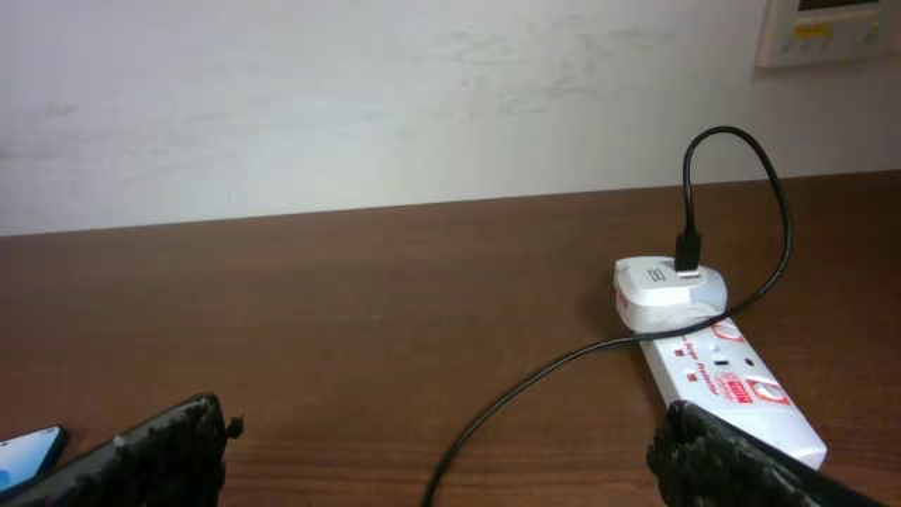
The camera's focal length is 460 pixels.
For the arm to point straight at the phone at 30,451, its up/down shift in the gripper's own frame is 181 mm down.
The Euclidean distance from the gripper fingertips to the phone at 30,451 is 370 mm.
